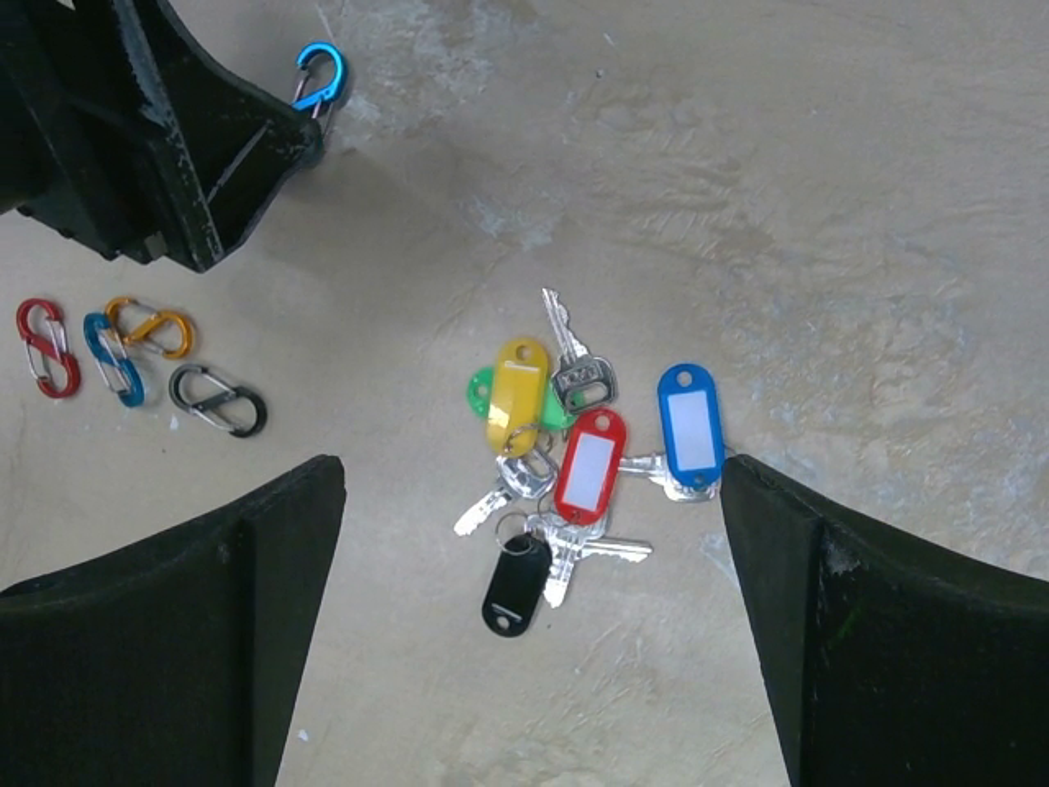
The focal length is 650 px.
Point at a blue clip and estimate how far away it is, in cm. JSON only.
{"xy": [104, 343], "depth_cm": 31.1}
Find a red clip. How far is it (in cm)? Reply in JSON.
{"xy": [53, 345], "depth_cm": 32.2}
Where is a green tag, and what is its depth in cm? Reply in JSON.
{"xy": [554, 418], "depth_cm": 26.4}
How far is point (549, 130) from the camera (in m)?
0.257
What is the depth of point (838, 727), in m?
0.093
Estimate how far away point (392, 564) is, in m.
0.291
